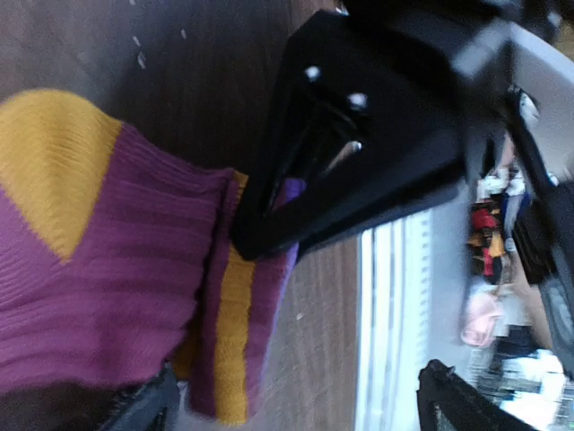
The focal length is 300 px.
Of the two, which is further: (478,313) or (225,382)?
(478,313)

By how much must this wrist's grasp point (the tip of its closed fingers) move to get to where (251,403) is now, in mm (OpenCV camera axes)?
(-16, 8, -3)

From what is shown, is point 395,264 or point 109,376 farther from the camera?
point 395,264

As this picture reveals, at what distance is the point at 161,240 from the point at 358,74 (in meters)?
0.074

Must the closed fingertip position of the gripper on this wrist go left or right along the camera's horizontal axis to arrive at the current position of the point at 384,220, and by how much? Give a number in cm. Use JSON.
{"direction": "right", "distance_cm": 3.0}

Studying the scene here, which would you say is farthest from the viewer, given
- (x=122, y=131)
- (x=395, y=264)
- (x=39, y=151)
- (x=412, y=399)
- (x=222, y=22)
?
(x=412, y=399)

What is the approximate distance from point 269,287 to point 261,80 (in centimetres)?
9.6

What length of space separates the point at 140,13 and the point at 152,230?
8.5cm

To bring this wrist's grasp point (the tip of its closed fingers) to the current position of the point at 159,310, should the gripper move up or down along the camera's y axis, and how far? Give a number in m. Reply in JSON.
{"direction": "up", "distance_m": 0.027}

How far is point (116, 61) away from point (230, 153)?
6.0cm

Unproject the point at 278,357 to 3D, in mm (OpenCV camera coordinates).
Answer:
(-8, 66, 141)

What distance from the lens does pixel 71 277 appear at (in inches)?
2.69

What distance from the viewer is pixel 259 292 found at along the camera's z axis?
0.097 meters

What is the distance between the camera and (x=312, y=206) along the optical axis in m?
0.082

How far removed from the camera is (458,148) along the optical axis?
0.234 ft

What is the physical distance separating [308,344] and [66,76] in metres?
0.164

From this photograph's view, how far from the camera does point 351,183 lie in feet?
0.242

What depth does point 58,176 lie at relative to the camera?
0.213 feet

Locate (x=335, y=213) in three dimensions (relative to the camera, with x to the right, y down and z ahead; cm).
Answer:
(1.1, -0.3, 8.1)

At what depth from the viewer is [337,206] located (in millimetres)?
78

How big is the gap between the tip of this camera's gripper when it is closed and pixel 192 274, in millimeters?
50

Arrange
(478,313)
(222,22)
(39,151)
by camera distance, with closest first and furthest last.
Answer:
1. (39,151)
2. (222,22)
3. (478,313)

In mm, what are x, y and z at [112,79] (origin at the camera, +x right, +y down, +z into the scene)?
(-63, -50, 84)

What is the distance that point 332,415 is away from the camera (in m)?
0.175

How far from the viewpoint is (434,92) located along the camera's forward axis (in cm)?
5.8

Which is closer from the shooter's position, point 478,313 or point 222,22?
point 222,22

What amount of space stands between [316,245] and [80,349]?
0.279 feet
